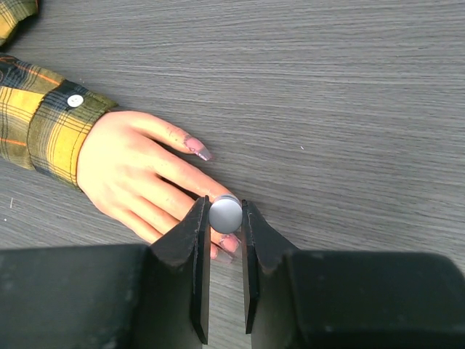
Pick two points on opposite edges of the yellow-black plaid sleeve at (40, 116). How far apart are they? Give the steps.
True size ≈ 9.2 cm
Edge pixels: (18, 165), (60, 75)
Apparent size = √((60 − 18)² + (165 − 75)²) = 99 px
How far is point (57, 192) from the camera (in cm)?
26.8
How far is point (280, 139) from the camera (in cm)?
20.7
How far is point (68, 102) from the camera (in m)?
0.235
